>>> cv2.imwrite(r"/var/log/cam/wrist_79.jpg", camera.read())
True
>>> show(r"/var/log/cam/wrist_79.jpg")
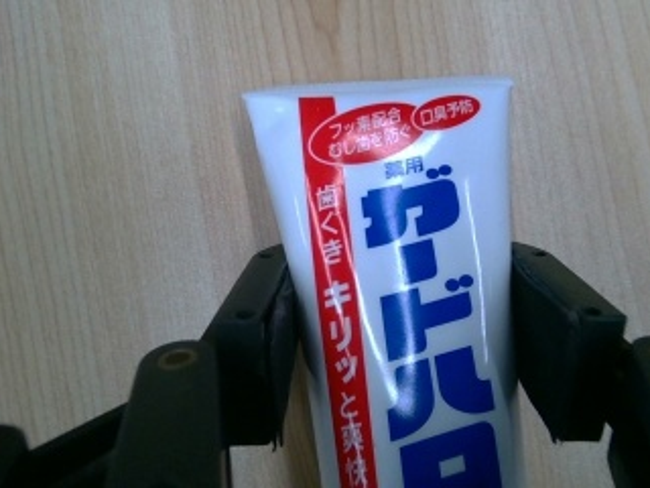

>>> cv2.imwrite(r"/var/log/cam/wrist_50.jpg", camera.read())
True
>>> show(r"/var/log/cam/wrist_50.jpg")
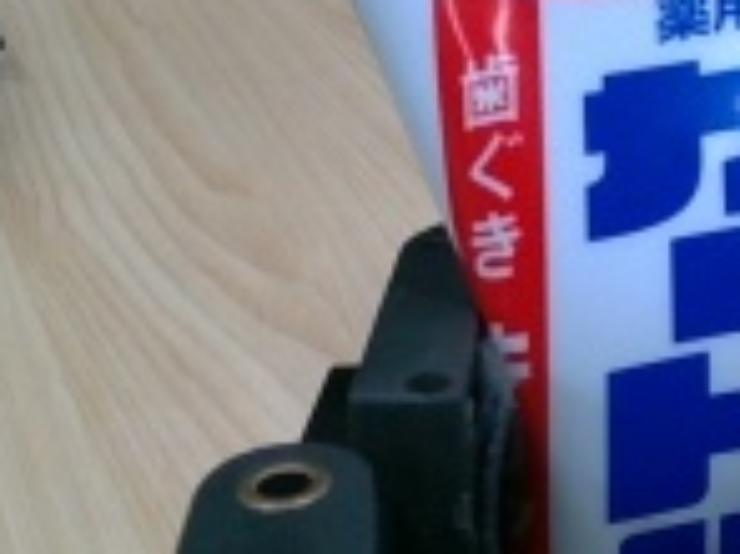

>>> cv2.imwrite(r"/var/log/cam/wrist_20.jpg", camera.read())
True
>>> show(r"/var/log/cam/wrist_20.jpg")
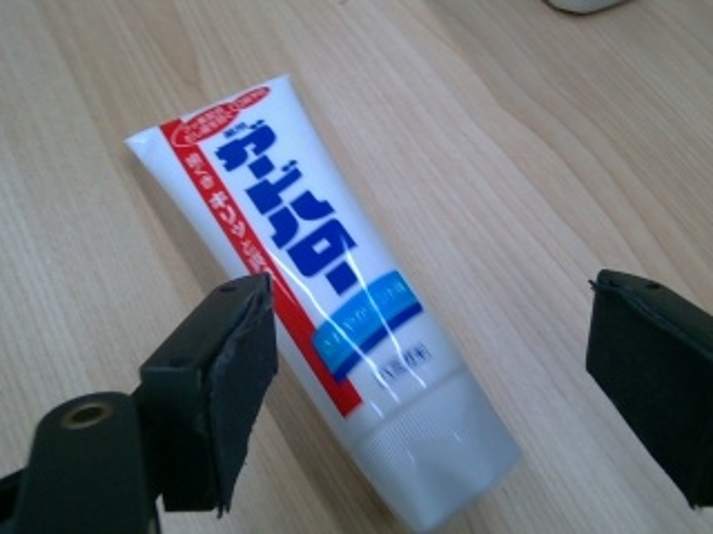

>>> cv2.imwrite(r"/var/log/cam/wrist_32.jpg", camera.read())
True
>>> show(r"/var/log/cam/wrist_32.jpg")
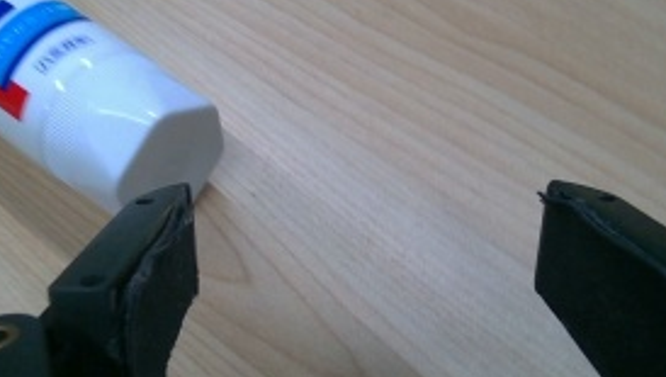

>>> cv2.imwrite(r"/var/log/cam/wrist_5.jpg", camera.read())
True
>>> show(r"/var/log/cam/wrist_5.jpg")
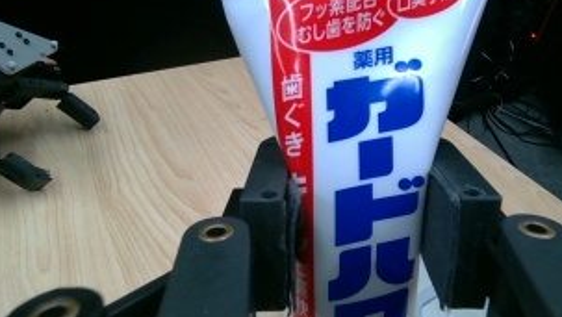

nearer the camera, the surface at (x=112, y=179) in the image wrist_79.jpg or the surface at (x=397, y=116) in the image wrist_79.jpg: The surface at (x=397, y=116) in the image wrist_79.jpg
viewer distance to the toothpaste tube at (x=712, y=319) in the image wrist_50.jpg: 8 cm
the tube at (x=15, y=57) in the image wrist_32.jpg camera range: 13 cm
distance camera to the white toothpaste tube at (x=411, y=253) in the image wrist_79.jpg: 7 cm
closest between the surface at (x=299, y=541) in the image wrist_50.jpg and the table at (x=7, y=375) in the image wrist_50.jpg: The surface at (x=299, y=541) in the image wrist_50.jpg
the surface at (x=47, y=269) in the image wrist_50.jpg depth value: 40 cm
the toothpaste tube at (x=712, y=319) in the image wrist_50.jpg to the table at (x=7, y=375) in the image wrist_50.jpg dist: 32 cm
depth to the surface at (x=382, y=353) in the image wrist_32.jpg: 14 cm
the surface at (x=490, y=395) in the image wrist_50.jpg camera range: 8 cm
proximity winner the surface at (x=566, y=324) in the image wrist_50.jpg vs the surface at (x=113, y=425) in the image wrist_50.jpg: The surface at (x=566, y=324) in the image wrist_50.jpg
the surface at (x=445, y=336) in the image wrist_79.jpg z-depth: 7 cm
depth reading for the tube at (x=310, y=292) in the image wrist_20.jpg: 13 cm
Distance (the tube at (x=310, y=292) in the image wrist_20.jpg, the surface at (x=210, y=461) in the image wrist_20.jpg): 6 cm
